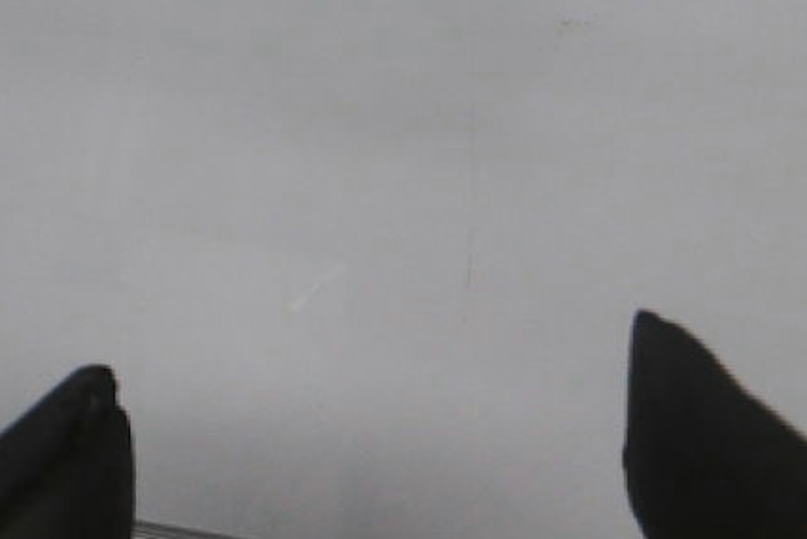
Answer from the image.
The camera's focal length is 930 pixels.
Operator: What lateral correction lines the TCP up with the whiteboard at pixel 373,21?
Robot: 0.1 inches to the left.
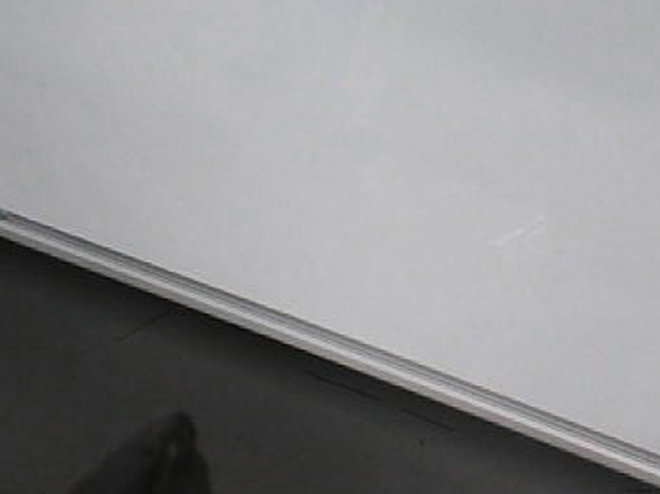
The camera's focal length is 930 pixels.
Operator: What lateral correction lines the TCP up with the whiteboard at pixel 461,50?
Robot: 0.2 inches to the right.
